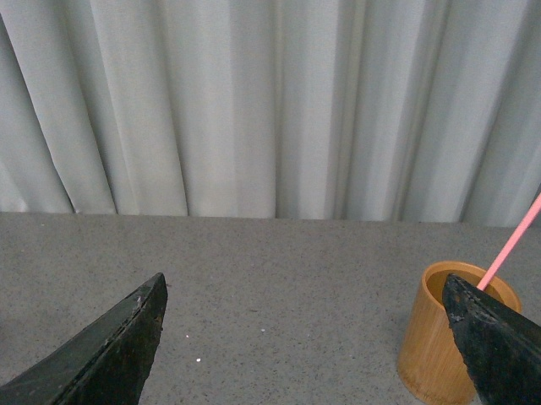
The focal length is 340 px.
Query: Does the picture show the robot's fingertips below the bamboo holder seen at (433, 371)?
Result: no
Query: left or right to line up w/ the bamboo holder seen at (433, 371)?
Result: right
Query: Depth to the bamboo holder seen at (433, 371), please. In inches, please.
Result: 12.6
